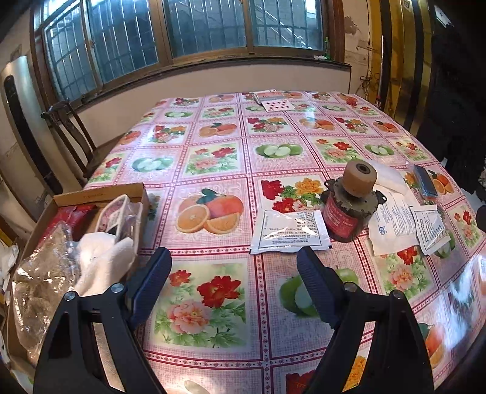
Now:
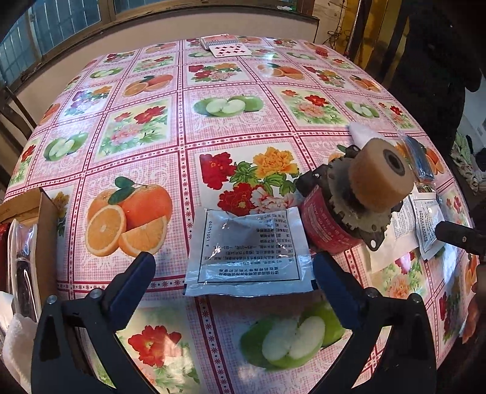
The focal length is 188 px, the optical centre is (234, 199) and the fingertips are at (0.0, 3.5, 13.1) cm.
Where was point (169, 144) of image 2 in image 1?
[240, 172]
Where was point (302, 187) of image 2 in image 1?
[325, 199]
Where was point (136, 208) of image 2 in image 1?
[218, 207]
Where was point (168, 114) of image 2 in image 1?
[237, 153]
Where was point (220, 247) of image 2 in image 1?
[273, 229]
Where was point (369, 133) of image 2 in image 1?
[380, 166]
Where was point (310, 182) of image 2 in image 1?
[327, 193]
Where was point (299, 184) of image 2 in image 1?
[323, 197]
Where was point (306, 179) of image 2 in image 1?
[325, 193]
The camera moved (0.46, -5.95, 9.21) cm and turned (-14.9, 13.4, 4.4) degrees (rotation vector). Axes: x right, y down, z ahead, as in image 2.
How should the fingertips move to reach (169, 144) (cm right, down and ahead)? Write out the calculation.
In image 1: (240, 172)
Lens distortion: too large to triangulate
Depth ≈ 19.1 cm
Right of the camera ≈ -7.1 cm
Down from the camera ≈ -6.0 cm
From the fingertips = (right, down, depth) - fingertips = (-7.1, -6.0, 19.1) - (0.0, 3.5, 13.1) = (-7.1, -9.5, 6.0) cm
If I closed now, would that point be between the fingertips? no
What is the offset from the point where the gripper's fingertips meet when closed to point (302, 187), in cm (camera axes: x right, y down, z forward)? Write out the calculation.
In image 1: (325, 199)
Lens distortion: small
With the camera's turn undone = (325, 199) rotated by (14.9, -13.4, -4.4) degrees = (275, 146)
Parallax in y = 146 - 187 = -41 px
Pixels from centre = 146 - 199 = -53 px
Depth = (focal length · move down - pixels from centre · move ahead) / parallax = (188 · (-5.95) - (-53) · 9.21) / (-41) = (-1118.6 - (-488.13)) / (-41) = -630.47 / (-41) = 15.4 cm
Right of the camera ≈ 5.9 cm
Down from the camera ≈ -1.0 cm
From the fingertips = (right, down, depth) - fingertips = (5.9, -1.0, 15.4) - (0.0, 3.5, 13.1) = (5.9, -4.5, 2.3) cm
If I closed now, would that point be between the fingertips? no
